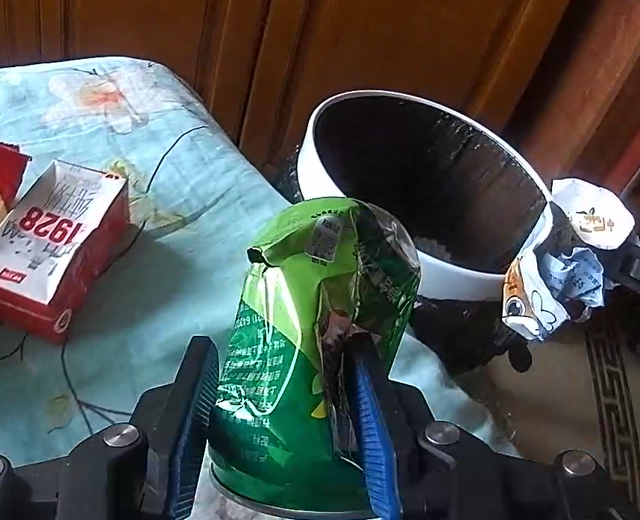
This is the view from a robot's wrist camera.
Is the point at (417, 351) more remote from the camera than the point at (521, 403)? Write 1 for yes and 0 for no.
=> 0
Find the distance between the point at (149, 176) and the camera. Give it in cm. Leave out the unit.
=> 25.7
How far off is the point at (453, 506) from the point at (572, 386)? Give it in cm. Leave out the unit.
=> 108.0
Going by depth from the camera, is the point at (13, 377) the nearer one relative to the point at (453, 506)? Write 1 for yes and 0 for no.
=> 0
